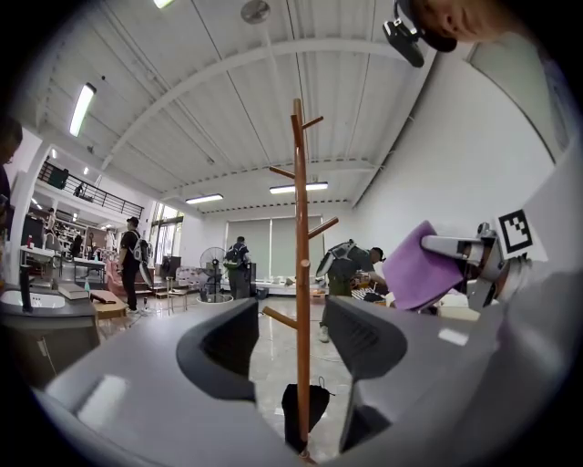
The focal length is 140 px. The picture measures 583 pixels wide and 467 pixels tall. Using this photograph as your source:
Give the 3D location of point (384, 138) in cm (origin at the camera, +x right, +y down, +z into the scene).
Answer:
(138.0, -143.3, 163.6)

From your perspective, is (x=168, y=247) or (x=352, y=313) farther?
(x=168, y=247)

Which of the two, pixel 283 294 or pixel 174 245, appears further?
pixel 174 245

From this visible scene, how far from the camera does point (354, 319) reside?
77 mm

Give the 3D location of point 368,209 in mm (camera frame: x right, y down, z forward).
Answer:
(1798, -545, 3090)

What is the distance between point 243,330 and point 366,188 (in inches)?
145.61

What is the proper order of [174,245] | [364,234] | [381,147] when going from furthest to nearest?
[174,245] → [364,234] → [381,147]

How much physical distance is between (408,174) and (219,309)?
234.9 cm

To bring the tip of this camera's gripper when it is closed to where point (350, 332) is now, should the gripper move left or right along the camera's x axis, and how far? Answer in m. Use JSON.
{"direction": "right", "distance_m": 0.032}

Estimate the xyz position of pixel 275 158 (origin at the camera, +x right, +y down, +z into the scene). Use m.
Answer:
(-0.340, -1.308, 2.262)

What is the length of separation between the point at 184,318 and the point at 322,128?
2250mm

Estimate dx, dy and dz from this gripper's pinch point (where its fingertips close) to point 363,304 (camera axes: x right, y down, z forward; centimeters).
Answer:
(4.1, -0.1, -2.4)

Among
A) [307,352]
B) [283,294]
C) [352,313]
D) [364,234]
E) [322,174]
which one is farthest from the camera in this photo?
[283,294]

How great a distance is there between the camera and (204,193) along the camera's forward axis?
3291 mm

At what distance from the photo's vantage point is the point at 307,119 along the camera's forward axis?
1518 mm

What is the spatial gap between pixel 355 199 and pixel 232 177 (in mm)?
3110

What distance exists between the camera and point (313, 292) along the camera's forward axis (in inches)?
125.45

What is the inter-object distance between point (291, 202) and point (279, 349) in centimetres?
367.8

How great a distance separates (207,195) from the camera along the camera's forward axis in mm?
2836

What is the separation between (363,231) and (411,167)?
2238 mm

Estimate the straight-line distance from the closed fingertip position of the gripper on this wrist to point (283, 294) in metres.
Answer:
4.077

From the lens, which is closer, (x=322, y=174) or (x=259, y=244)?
(x=322, y=174)

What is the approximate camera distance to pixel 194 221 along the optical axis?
4576 mm

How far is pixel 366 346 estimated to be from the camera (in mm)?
63

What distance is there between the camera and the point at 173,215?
4385 millimetres

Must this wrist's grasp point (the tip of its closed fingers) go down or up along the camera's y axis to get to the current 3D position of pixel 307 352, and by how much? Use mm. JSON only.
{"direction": "down", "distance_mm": 228}

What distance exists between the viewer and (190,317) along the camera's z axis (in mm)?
62
